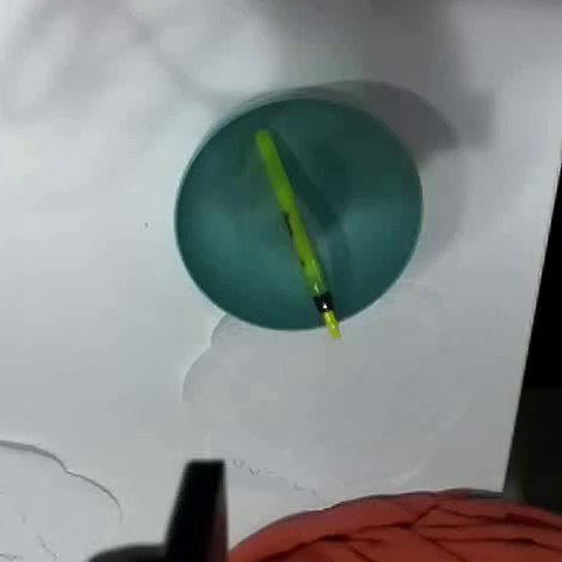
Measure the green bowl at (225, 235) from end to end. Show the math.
Actual size ≈ 17.4 cm
Endpoints: (233, 316), (364, 109)
Size in the image = √((364 - 233)² + (316 - 109)²) = 245 px
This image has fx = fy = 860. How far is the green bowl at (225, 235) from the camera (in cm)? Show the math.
Depth = focal length · actual size / size in the image = 860 · 17.4 / 245 = 61.1 cm
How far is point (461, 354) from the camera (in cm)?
75.3
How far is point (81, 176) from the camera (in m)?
0.613
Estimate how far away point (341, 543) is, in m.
0.821
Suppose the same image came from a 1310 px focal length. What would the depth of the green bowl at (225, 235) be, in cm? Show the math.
Depth = focal length · actual size / size in the image = 1310 · 17.4 / 245 = 93.0 cm
